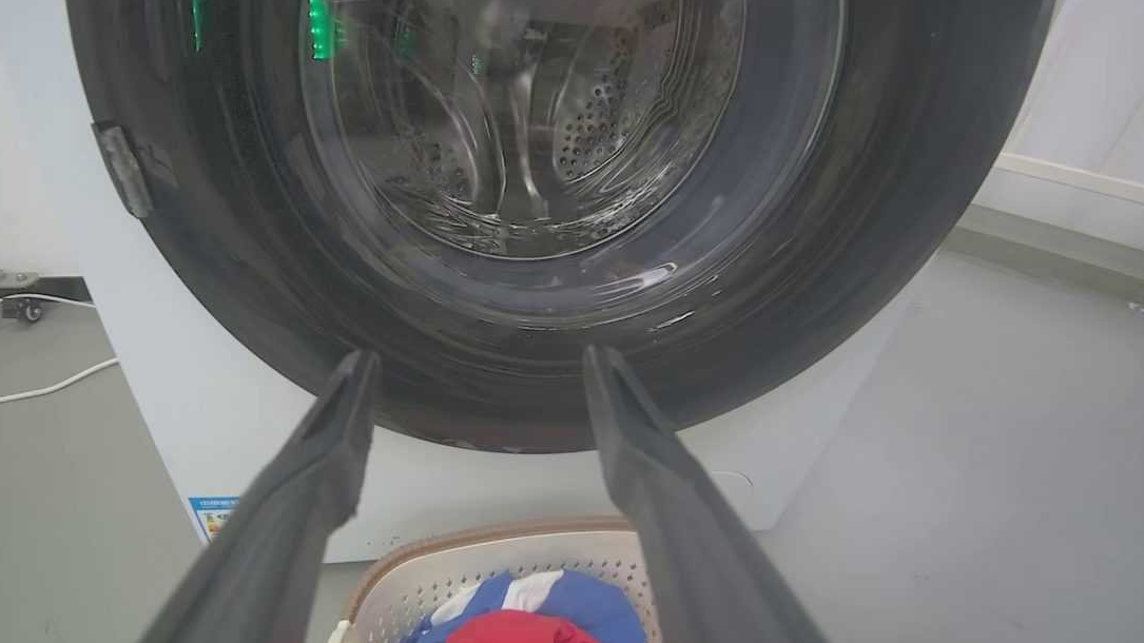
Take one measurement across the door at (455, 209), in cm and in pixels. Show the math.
Actual size ≈ 47.5 cm
Edges: (127, 209), (966, 209)
Size in the image = 966 - 127 = 839 px
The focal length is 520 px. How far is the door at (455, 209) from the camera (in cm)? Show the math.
Distance from the camera = focal length × actual size / size in the image = 520 × 47.5 / 839 = 29.4 cm
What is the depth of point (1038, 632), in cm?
52.9
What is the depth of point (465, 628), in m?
0.386
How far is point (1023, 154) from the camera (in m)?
1.420
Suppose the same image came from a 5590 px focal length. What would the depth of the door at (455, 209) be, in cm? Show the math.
Distance from the camera = focal length × actual size / size in the image = 5590 × 47.5 / 839 = 316.5 cm
